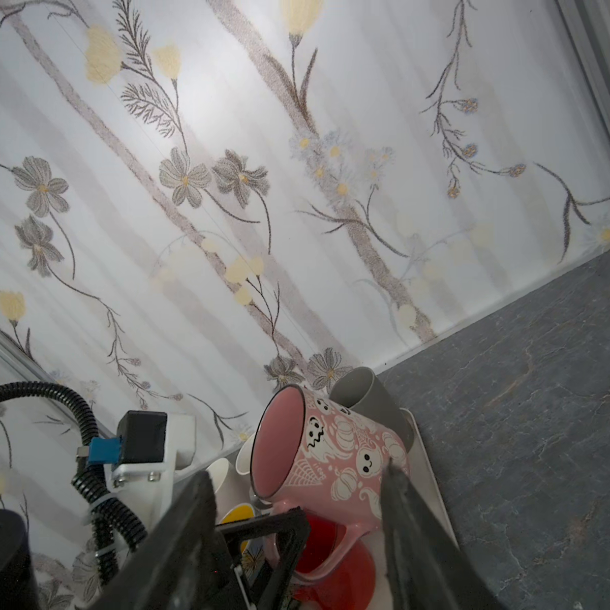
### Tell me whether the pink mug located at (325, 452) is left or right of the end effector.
Right

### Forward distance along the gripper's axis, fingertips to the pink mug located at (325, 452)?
12.9 centimetres

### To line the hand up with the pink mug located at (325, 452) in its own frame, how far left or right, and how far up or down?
Right 2.6 centimetres / down 13.6 centimetres

